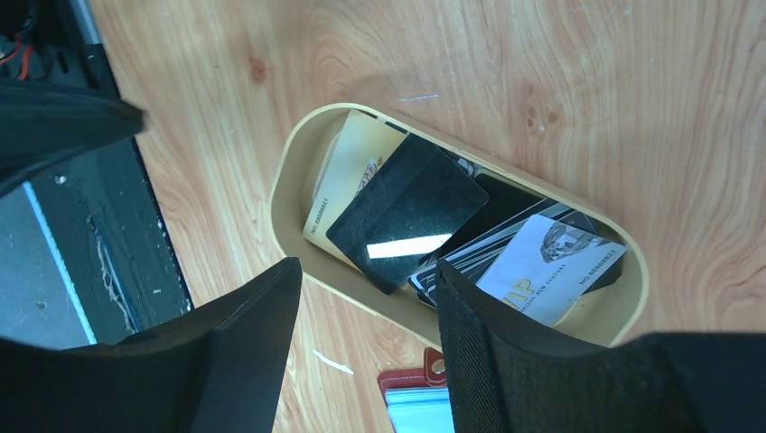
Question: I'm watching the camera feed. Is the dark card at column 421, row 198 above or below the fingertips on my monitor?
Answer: above

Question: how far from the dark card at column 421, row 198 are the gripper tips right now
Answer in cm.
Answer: 7.4

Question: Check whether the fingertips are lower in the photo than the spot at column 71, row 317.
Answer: no

